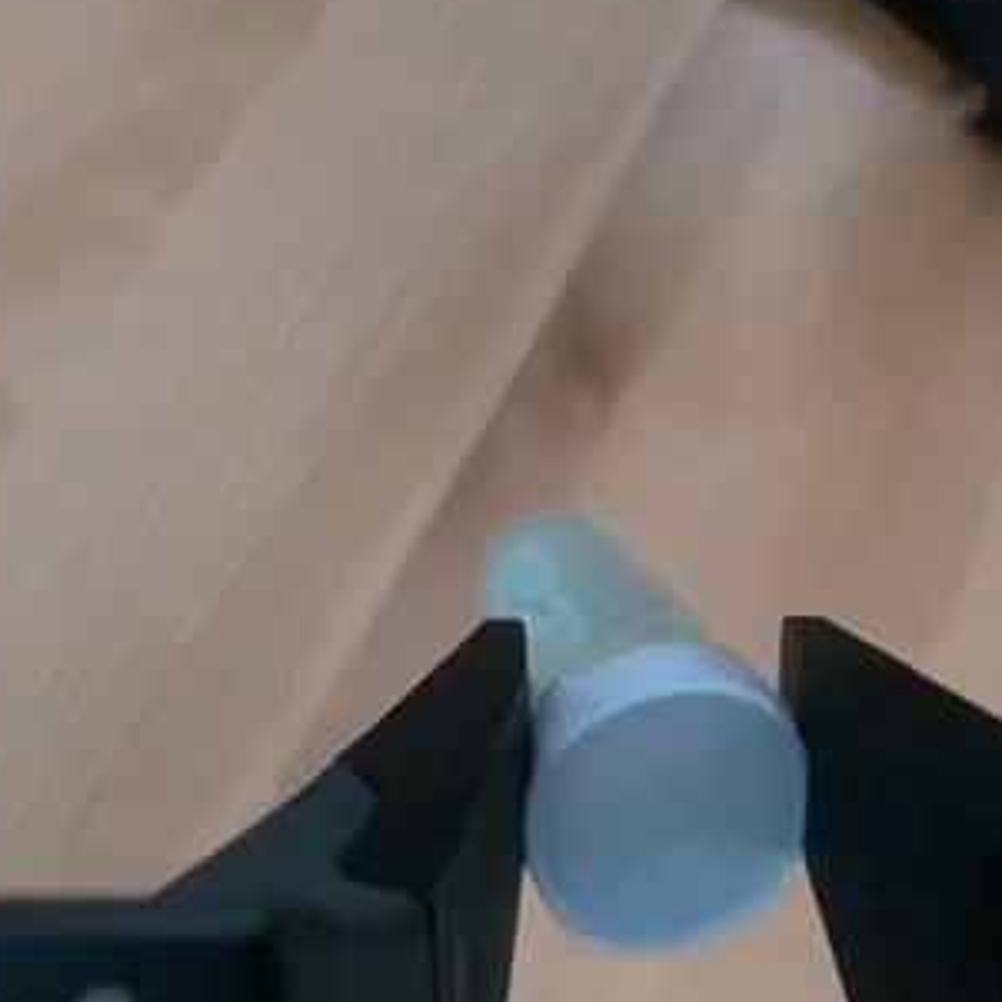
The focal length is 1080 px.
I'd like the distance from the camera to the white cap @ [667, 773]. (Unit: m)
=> 0.090 m
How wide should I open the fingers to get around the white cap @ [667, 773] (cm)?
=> 2.4 cm
